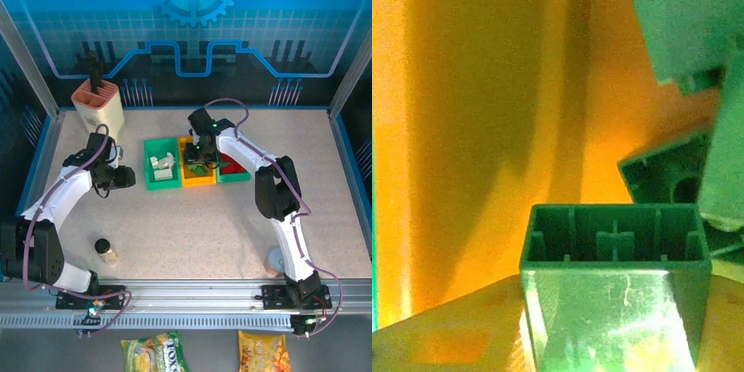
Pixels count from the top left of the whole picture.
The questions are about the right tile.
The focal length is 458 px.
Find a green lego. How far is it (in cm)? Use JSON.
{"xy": [615, 295], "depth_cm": 7.6}
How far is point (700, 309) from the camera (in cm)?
7.8
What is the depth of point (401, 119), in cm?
7.7
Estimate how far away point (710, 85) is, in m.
0.11
